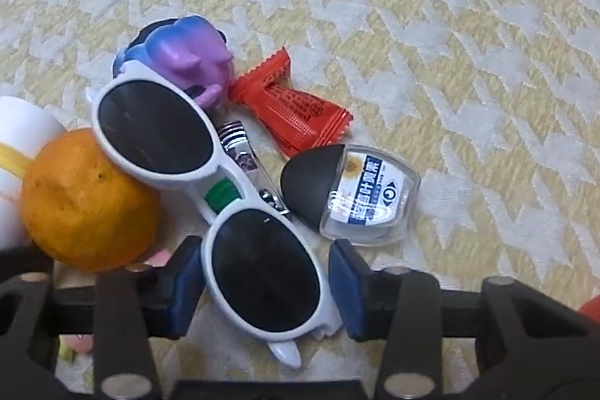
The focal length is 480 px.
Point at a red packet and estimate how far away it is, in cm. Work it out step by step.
Position in the image: (299, 120)
Opposite edges: (252, 69), (327, 144)
Size in the image = sqrt((327 - 252)**2 + (144 - 69)**2) = 106 px
Physical size ~ 4.6 cm
Depth = focal length * physical size / size in the image = 480 * 4.6 / 106 = 20.8 cm
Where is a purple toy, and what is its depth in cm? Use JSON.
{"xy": [184, 51], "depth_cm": 18.5}
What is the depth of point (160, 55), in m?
0.184
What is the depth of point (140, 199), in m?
0.159
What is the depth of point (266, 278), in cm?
13.9
